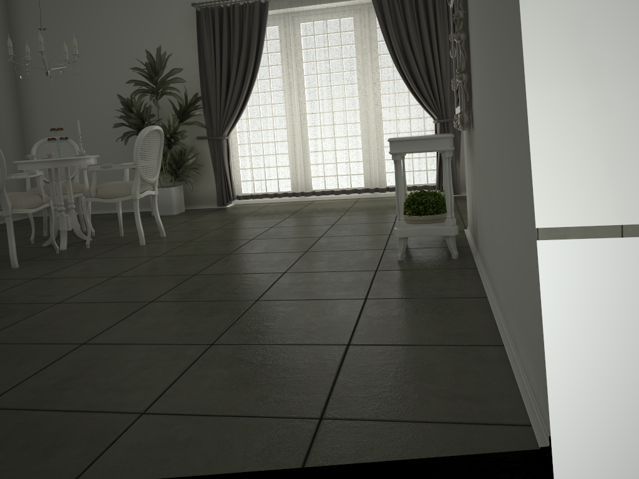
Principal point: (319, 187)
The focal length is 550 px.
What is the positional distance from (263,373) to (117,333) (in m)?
0.93

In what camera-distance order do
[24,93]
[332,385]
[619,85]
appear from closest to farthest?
[332,385] < [619,85] < [24,93]

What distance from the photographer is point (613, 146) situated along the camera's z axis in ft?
13.8

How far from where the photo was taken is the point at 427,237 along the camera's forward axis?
14.2 feet

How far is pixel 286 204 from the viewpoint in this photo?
7.26m

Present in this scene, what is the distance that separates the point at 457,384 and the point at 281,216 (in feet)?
14.6

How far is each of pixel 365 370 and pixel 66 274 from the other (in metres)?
2.81

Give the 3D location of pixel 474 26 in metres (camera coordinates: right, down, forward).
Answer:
(0.83, -0.86, 2.94)

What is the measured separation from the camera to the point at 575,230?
4328mm

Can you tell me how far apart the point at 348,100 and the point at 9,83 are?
4.80 metres

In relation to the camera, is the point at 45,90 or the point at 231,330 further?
the point at 45,90

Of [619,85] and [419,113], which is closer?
[619,85]

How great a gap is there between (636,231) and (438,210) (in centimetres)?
173

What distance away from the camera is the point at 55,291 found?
11.4 feet

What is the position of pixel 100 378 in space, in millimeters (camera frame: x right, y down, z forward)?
(-824, 720, 2071)

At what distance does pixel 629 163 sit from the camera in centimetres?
420

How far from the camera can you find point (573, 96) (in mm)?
4232

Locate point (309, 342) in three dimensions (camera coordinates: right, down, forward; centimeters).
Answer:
(-4, 64, 228)

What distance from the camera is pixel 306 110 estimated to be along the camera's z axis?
700 cm

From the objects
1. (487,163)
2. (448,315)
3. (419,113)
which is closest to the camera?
(448,315)

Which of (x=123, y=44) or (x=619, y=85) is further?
(x=123, y=44)

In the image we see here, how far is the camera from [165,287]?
336 centimetres

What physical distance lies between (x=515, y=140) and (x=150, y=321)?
1925 millimetres
